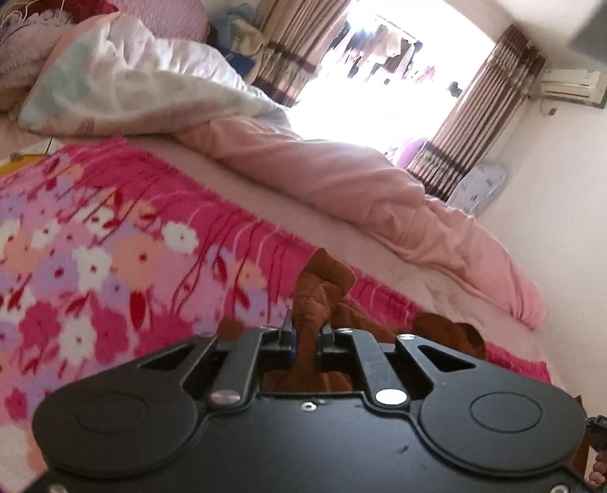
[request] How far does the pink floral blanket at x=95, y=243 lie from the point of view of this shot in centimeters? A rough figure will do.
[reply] 23 cm
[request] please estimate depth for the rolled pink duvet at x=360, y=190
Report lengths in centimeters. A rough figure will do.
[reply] 64 cm
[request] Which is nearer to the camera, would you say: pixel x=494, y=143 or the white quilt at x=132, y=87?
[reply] the white quilt at x=132, y=87
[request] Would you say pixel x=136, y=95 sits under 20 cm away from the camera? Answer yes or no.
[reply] no
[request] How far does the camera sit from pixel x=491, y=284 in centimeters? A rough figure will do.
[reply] 79 cm
